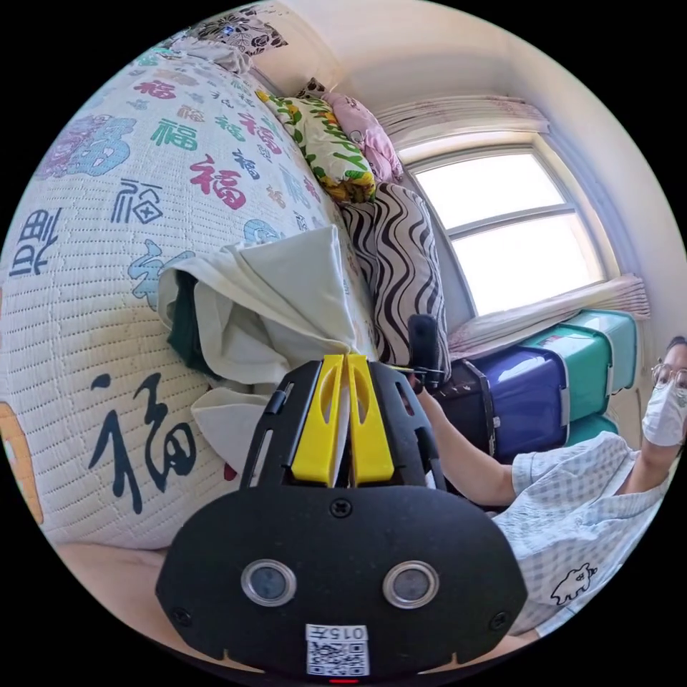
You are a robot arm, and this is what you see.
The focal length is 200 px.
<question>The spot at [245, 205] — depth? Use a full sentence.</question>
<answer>In camera coordinates, the spot at [245, 205] has a depth of 10.1 inches.</answer>
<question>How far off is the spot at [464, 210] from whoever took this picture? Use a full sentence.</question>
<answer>From the viewpoint of this photo, the spot at [464, 210] is 47.5 inches away.</answer>
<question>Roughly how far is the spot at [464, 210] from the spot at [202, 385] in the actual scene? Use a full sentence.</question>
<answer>The direct distance between the spot at [464, 210] and the spot at [202, 385] works out to 74.6 inches.</answer>
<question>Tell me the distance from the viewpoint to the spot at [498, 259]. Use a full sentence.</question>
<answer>The photo places the spot at [498, 259] at a depth of 46.4 inches.</answer>
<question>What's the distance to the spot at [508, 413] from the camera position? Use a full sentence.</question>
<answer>The spot at [508, 413] has a depth from the camera of 23.7 inches.</answer>
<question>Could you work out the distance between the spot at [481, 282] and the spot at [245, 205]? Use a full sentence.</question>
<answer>The distance of the spot at [481, 282] from the spot at [245, 205] is about 61.4 inches.</answer>
